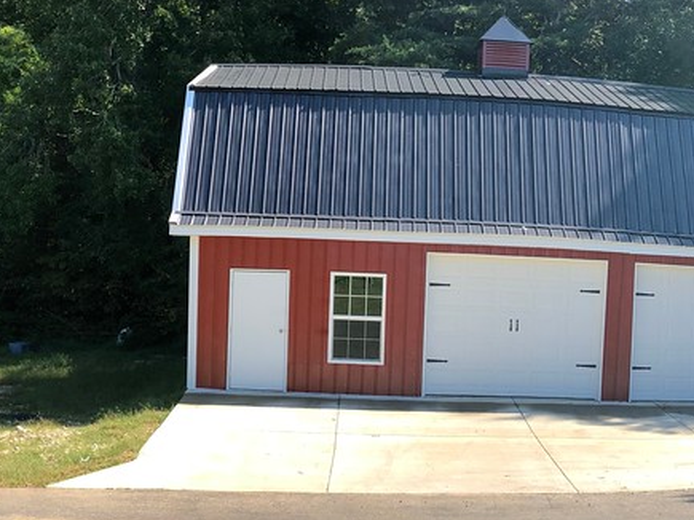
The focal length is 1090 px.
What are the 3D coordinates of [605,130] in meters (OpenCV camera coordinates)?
(4.35, -2.19, 18.08)

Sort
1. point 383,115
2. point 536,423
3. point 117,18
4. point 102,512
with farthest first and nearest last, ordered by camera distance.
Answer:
point 117,18 → point 383,115 → point 536,423 → point 102,512

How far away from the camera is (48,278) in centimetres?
2611

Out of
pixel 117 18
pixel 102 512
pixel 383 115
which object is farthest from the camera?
pixel 117 18

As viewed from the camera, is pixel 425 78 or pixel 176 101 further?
pixel 176 101

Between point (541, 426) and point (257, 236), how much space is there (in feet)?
17.0

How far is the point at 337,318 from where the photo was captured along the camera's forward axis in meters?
17.0

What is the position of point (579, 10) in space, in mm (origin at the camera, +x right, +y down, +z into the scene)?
(5741, -6143, 26554)

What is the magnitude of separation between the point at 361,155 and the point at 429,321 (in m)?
2.90

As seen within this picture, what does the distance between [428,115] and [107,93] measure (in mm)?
7323

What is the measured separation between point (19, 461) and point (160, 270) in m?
12.3

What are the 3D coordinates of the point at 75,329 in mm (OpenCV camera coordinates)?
(-6293, 1646, 26557)

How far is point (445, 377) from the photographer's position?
16989mm

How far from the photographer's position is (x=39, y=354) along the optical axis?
24.5 m

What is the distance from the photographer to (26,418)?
16273 mm

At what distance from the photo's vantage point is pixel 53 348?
25.6 meters

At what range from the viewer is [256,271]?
16.8 meters

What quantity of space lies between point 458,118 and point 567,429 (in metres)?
6.00

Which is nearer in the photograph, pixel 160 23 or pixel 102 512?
pixel 102 512

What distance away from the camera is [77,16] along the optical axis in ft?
71.0

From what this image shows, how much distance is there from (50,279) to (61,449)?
1353 cm

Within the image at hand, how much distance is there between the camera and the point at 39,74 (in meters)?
21.7

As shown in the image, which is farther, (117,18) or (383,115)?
(117,18)
